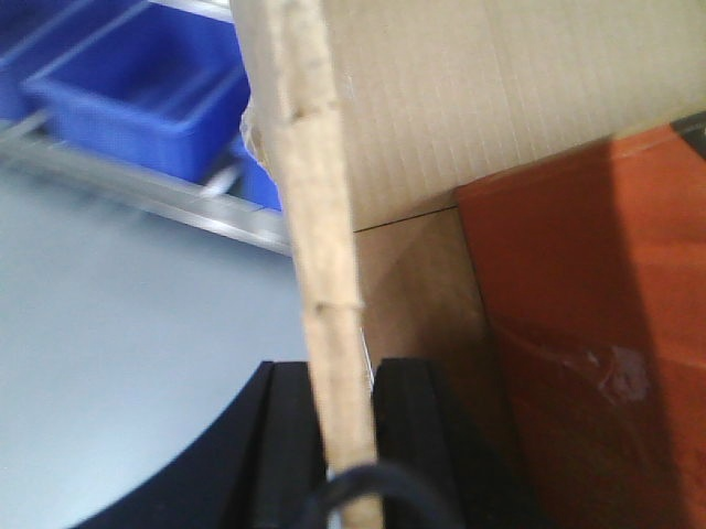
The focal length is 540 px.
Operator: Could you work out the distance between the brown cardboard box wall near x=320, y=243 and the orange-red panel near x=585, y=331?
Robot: 12.3 centimeters
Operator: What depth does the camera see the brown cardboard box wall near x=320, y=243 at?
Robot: 7.3 centimeters
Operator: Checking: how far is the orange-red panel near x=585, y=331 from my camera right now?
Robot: 16.5 centimeters
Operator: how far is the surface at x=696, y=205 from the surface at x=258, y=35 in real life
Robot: 11.3 centimeters
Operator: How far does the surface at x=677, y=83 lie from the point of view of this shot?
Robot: 28.3 centimeters
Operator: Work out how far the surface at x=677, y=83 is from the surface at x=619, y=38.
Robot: 4.0 centimeters
